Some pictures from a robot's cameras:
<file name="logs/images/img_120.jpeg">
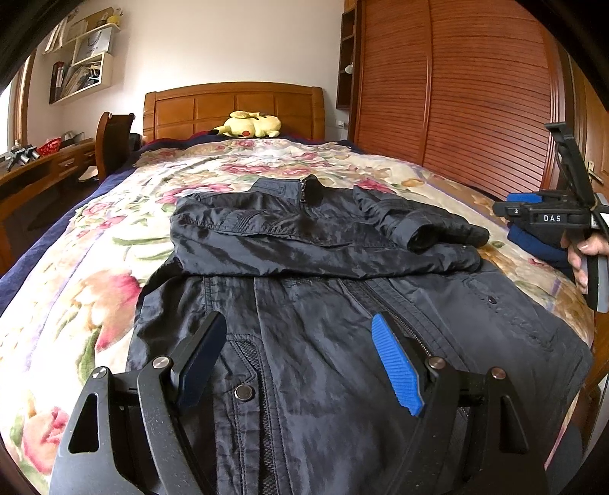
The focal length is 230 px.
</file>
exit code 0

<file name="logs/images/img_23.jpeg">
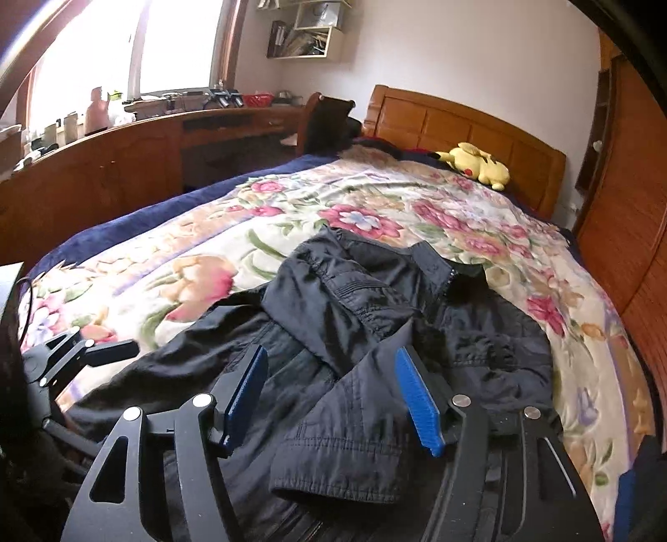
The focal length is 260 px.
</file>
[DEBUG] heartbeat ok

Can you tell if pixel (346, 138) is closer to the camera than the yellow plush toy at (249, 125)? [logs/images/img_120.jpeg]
No.
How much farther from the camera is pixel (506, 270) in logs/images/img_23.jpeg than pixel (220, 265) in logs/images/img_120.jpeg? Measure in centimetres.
32cm.
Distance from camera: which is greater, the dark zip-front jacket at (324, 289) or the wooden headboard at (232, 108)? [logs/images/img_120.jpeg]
The wooden headboard.
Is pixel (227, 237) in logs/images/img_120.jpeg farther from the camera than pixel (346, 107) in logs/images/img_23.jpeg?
No.
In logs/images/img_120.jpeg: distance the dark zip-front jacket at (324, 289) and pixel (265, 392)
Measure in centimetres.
13cm.
